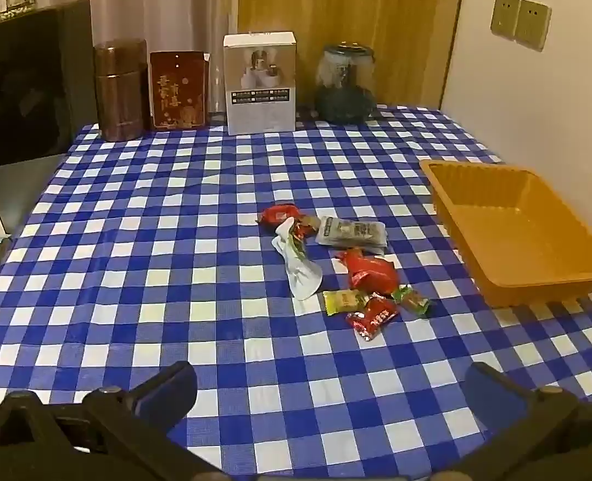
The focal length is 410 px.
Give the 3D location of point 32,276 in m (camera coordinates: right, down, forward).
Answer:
(-0.337, 0.040, 0.443)

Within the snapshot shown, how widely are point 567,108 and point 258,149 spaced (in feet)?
1.803

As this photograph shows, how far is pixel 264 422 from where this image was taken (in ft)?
1.043

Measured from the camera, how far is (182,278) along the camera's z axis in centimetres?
45.8

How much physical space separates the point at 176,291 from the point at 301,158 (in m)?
0.363

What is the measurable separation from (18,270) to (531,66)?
0.892 meters

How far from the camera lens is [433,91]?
0.943 meters

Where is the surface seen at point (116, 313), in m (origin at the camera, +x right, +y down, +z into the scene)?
(-0.193, 0.076, 0.407)

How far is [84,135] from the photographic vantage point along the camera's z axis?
2.559ft

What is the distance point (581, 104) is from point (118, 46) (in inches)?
32.18

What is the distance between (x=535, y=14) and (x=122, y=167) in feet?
2.599

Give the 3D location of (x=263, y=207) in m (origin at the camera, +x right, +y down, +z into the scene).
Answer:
(-0.046, -0.046, 0.580)

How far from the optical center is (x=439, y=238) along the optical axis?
533mm

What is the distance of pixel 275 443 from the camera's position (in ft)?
0.992

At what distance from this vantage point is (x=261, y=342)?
38.9cm

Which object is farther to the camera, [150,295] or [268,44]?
[268,44]

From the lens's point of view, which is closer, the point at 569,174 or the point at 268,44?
the point at 569,174

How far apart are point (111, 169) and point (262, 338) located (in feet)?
1.491

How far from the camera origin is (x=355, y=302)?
1.377 ft

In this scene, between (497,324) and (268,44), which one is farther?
(268,44)

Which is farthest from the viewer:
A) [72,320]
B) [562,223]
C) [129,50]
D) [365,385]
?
[129,50]

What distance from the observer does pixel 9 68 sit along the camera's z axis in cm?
76.1

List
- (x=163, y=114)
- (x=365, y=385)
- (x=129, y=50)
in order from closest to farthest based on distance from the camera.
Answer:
(x=365, y=385), (x=129, y=50), (x=163, y=114)
